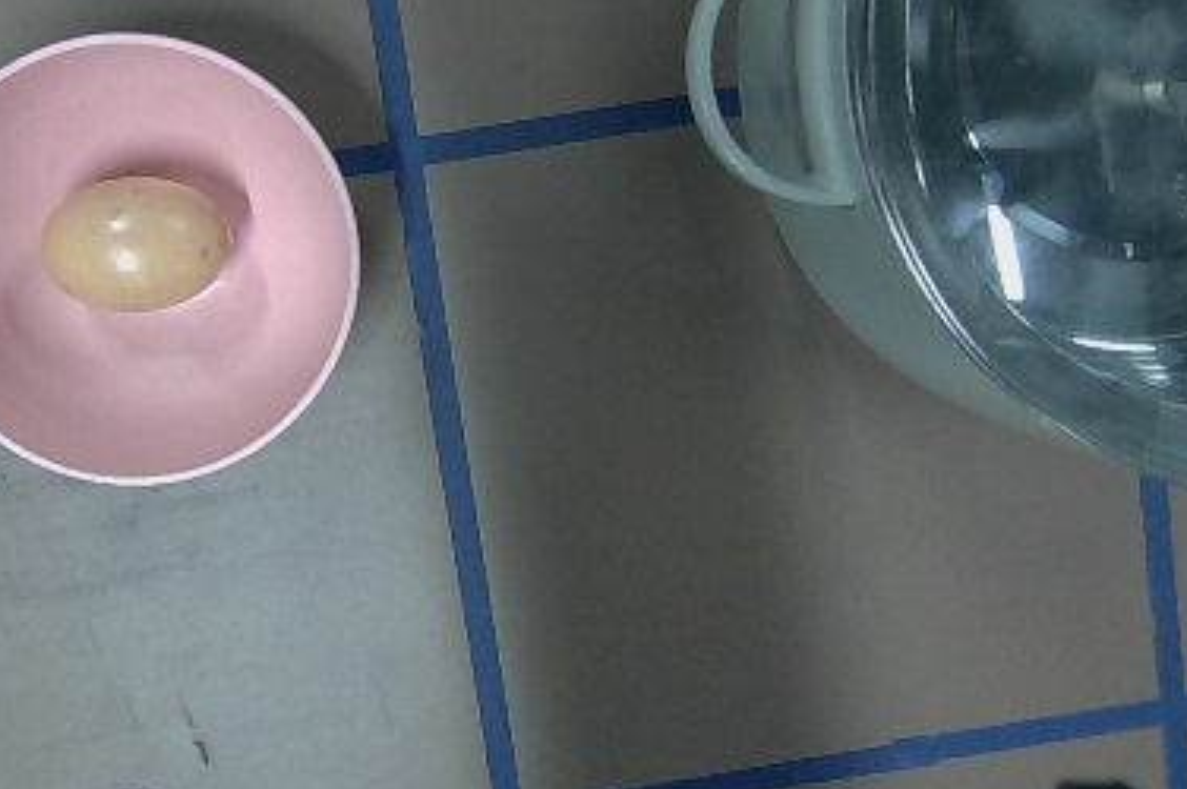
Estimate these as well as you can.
Prompt: If this photo were printed on thin paper and viewed through the back against a light, would the egg at <137, 244> appear to the left or right of the lid at <1169, 7>?
a: left
b: right
Response: b

Prompt: If the photo were rotated 180 degrees, would the lid at <1169, 7> be to the right or left of the egg at <137, 244>?
a: left
b: right
Response: a

